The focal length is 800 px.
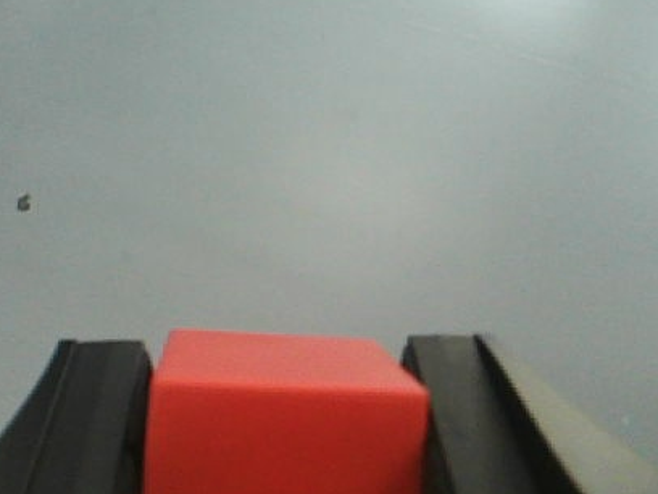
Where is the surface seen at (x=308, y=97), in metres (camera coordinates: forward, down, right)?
(1.562, -0.297, -0.040)

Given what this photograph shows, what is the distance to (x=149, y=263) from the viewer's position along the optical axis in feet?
4.28

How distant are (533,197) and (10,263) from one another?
906 mm

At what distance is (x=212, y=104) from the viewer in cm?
153.1

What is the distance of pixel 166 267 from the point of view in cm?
130.2

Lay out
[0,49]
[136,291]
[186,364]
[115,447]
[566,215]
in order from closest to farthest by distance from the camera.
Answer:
[115,447] → [186,364] → [136,291] → [566,215] → [0,49]

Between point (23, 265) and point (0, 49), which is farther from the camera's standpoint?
point (0, 49)

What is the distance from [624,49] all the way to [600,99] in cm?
18.1

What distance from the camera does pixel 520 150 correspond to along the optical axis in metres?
1.52

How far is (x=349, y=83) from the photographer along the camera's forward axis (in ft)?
5.23

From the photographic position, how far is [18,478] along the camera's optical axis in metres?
0.09

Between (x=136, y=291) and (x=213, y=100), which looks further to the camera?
(x=213, y=100)

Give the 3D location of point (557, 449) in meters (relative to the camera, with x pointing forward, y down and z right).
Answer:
(0.092, 0.022, 0.025)

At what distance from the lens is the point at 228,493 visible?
81mm

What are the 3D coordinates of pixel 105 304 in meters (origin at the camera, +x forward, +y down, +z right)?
(1.252, 0.091, -0.353)

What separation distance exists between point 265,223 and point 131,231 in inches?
9.00

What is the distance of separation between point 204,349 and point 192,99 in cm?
142.2

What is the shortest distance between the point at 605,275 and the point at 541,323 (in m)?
0.16

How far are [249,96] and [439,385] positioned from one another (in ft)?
4.86

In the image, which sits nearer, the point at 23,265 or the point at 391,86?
the point at 23,265

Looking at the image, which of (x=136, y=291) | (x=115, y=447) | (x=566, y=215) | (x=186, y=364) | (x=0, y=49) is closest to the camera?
(x=115, y=447)

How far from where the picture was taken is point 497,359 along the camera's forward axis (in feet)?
0.38

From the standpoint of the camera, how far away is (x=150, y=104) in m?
1.52
